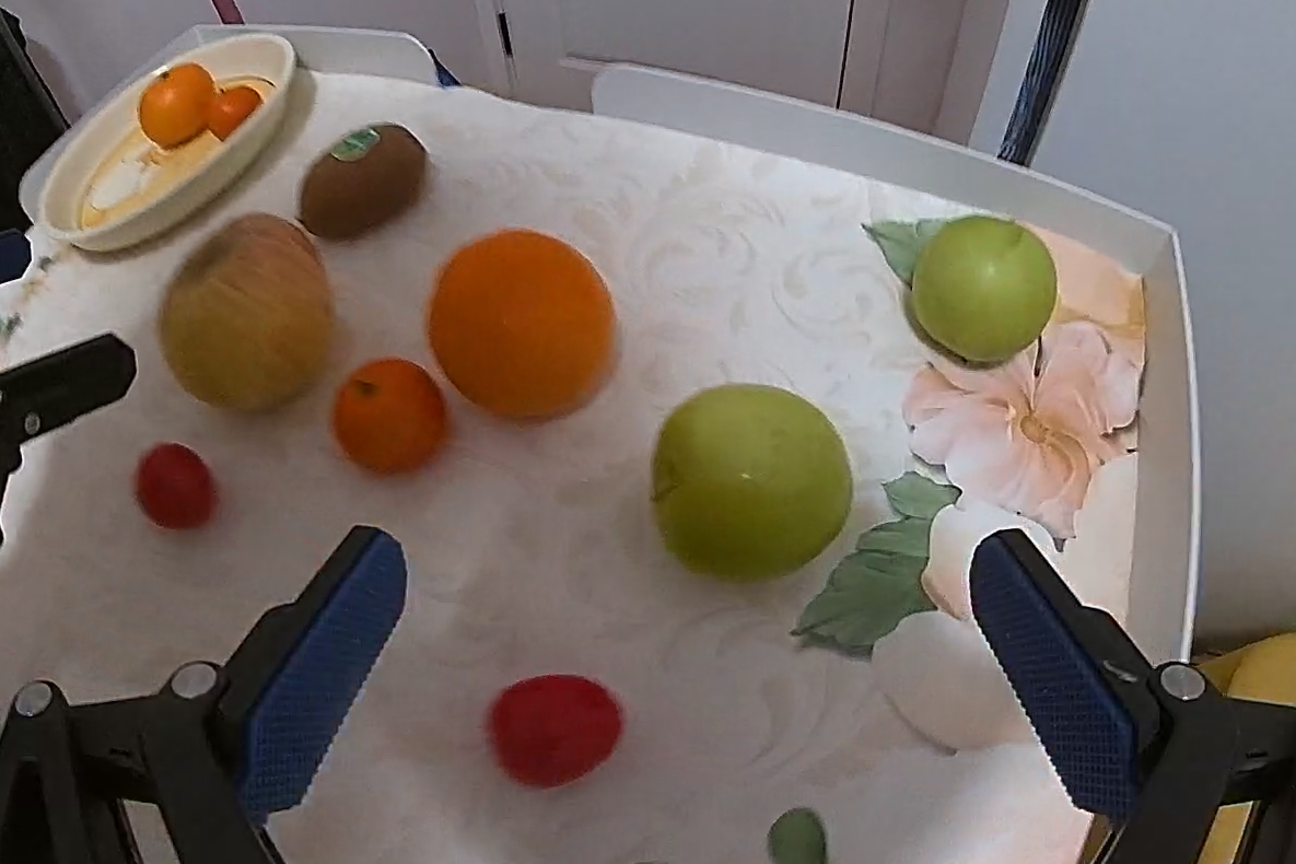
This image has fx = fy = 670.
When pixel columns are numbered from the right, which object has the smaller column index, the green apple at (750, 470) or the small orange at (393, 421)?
the green apple
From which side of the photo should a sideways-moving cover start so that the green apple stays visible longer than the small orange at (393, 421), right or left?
left
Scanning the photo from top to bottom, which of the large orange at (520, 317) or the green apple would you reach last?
the green apple
